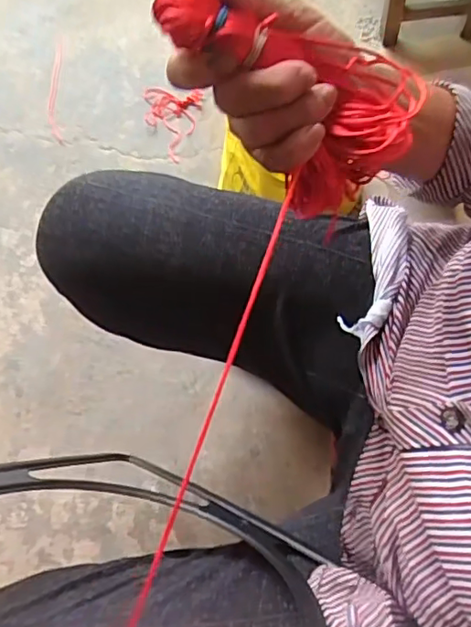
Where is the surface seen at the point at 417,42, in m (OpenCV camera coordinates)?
(0.334, -0.498, 0.973)

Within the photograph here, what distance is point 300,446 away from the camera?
0.832 m

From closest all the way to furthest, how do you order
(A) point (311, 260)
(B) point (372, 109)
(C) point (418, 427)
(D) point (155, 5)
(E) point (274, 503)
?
1. (D) point (155, 5)
2. (B) point (372, 109)
3. (C) point (418, 427)
4. (A) point (311, 260)
5. (E) point (274, 503)

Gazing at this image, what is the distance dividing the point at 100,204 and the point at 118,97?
1.949ft

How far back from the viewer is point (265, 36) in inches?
11.50

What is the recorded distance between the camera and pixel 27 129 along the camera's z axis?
3.338 ft

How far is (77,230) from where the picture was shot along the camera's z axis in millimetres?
501

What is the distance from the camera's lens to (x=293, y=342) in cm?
49.5

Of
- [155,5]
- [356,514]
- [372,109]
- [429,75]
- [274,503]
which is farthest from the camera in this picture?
[429,75]

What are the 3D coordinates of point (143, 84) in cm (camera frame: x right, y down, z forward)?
(-16.3, -40.7, 99.3)

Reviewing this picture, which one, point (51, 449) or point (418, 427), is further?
point (51, 449)

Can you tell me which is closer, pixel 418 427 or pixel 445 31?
pixel 418 427

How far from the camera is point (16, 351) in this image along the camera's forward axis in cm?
90.2

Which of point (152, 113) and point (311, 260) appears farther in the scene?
point (152, 113)

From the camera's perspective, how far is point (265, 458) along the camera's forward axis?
828 mm

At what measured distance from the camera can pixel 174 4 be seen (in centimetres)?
27.6

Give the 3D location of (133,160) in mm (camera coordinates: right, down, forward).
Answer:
(-179, -272, 1002)

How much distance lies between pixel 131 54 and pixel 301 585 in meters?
0.920

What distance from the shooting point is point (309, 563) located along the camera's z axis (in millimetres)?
454

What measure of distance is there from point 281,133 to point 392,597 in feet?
1.054

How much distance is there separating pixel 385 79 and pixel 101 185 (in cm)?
28.6

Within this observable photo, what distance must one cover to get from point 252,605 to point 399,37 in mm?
929

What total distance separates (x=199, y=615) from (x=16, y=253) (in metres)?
0.692
